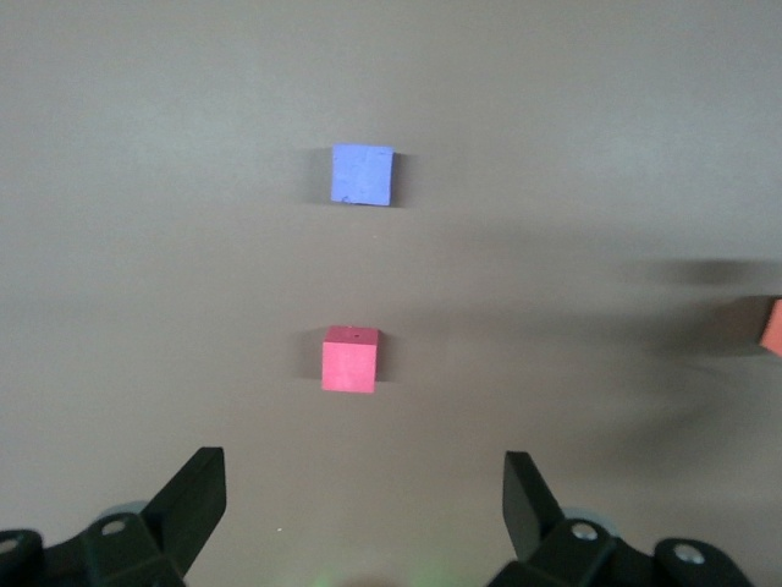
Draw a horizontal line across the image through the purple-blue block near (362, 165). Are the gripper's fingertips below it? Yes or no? Yes.
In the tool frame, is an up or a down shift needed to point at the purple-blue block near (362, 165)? up
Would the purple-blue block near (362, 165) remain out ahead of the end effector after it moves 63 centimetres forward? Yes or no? No.
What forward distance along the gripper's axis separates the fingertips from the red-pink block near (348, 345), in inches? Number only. 14.6
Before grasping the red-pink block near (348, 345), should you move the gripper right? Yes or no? No.
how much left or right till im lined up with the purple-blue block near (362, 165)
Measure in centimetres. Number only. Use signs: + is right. -2.4
